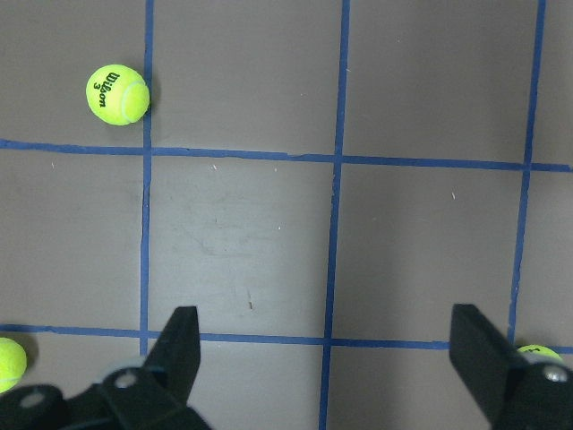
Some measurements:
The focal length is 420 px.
### So how far away from us is the surface at 397,104 in this picture?
0.522 m

### Which is at less depth: the surface at 164,274 or the surface at 490,329?
the surface at 490,329

### For this image, determine the depth of the surface at 92,210.
0.530 m

### How far does the surface at 543,66 lie from the point of view of this shot?
0.519 m

### What distance separates the surface at 347,275 from the camera?
0.539 m

### What depth does the camera see the surface at 507,276 at?
0.541 m

